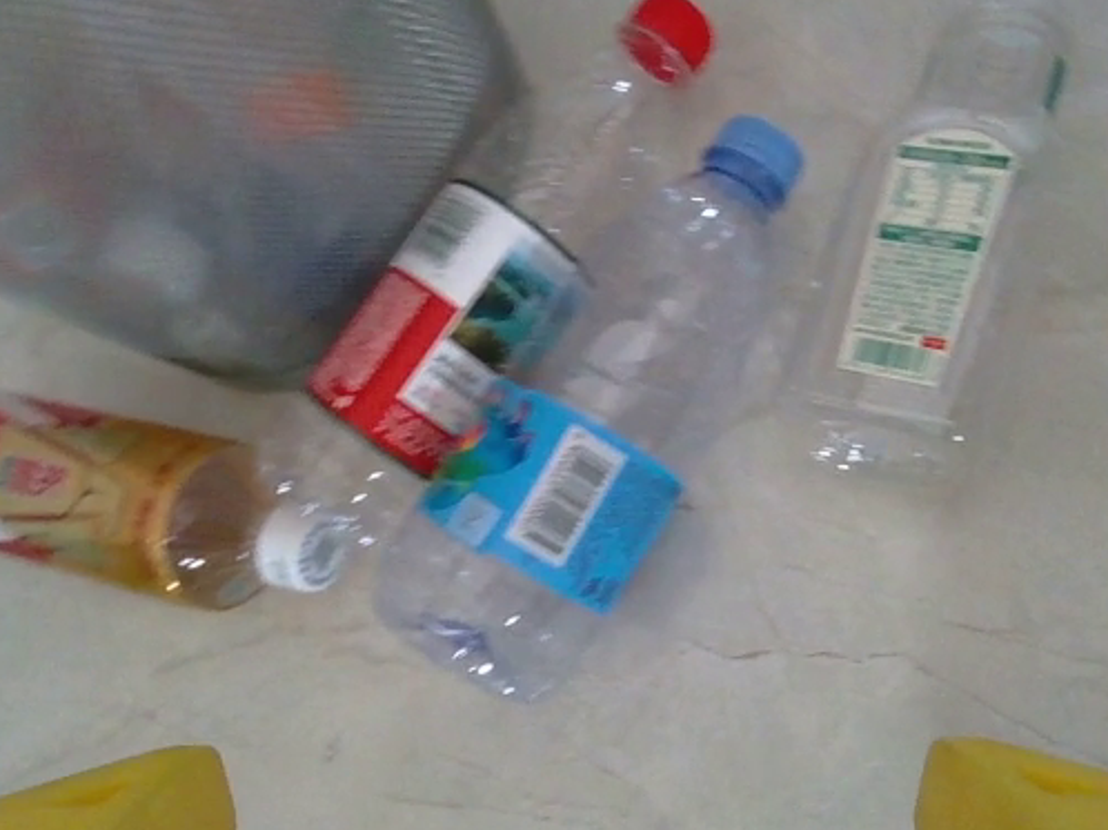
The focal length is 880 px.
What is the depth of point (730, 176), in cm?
28.2
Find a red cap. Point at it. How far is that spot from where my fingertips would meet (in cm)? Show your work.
Where the fingertips would meet: at (571, 789), depth ~ 9.3 cm
Red cap: at (664, 32), depth ~ 30.7 cm
Ahead = object depth - fingertip depth = 30.7 - 9.3 = 21.4 cm
Right of the fingertips ~ 3.6 cm
Down from the fingertips ~ -18.6 cm
Straight-line distance = sqrt(ahead**2 + right**2 + down**2) = sqrt(21.4**2 + 3.6**2 + (-18.6)**2) = 28.6 cm
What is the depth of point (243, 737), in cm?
33.9
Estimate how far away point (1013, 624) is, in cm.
25.6
